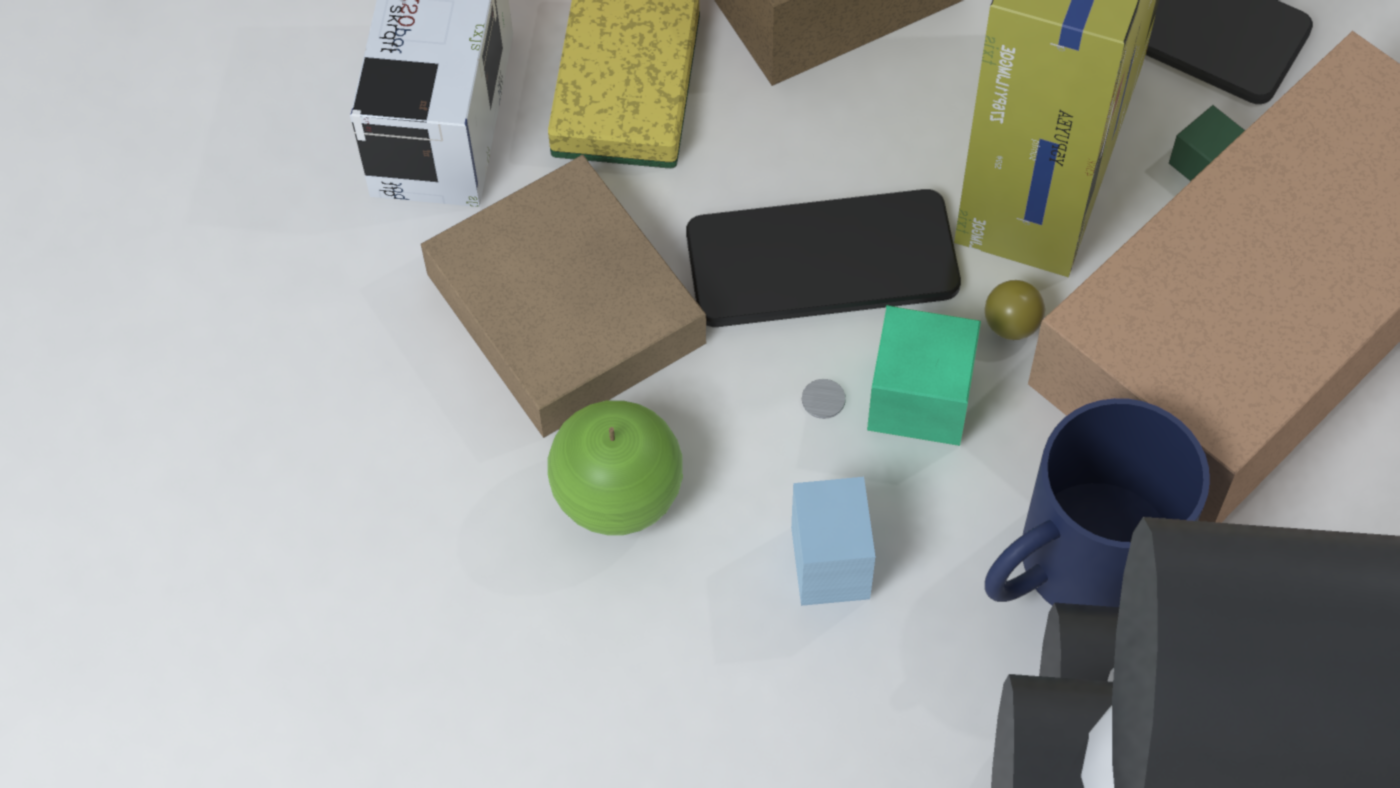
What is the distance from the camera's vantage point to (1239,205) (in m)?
1.226

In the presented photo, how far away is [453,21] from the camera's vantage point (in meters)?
1.276

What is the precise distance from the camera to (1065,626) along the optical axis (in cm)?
103.3

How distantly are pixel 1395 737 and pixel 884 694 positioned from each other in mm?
459

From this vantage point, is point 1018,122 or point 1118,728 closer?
point 1118,728

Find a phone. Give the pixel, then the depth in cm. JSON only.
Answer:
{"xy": [822, 257], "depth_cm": 128.5}

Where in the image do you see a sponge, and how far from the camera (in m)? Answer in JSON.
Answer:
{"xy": [624, 81], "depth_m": 1.322}

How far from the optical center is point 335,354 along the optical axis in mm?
1270

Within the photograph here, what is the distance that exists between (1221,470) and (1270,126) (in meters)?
0.204

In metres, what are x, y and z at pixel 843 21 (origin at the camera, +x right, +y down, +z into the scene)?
(0.080, -0.209, 1.330)

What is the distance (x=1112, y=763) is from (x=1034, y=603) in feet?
1.218

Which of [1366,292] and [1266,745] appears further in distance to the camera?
[1366,292]

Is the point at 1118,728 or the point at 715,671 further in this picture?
the point at 715,671

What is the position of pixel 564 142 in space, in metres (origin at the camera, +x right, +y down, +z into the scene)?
(-0.075, -0.139, 1.312)

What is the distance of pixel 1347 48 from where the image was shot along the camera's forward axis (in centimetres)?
127.2

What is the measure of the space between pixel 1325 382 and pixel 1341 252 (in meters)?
0.077

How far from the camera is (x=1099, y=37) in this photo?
1.104 meters

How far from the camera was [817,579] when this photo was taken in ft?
3.838

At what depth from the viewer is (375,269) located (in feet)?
4.248
